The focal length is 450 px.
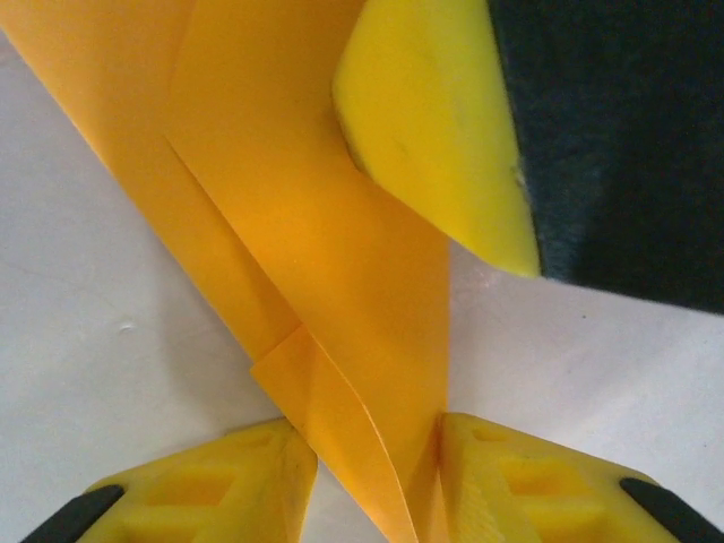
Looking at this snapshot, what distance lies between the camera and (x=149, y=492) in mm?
62

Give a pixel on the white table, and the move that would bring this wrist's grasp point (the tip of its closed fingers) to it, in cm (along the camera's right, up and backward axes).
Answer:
(91, 373), offset (-4.8, 1.7, 1.8)

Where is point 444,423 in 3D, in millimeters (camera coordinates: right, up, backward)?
(16, -30, -88)

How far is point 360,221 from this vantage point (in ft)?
0.26

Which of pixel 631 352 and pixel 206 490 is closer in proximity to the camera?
pixel 206 490

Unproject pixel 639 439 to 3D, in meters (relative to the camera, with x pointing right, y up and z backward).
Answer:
(0.078, -0.048, -0.125)

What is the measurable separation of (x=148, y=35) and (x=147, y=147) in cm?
1.6

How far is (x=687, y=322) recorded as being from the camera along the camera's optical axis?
0.386ft

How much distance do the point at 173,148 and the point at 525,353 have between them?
8.5 cm

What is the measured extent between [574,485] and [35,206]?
0.09 meters

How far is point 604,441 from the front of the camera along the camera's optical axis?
12.0 centimetres

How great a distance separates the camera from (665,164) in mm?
35

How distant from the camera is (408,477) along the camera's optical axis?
9.1cm

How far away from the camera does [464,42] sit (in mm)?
37

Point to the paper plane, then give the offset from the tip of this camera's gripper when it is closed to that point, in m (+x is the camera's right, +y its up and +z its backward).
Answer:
(328,283), offset (-0.008, 0.033, 0.014)

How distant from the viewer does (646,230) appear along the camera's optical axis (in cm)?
3.8

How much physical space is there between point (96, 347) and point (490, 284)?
0.249ft

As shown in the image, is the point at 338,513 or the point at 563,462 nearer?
the point at 563,462
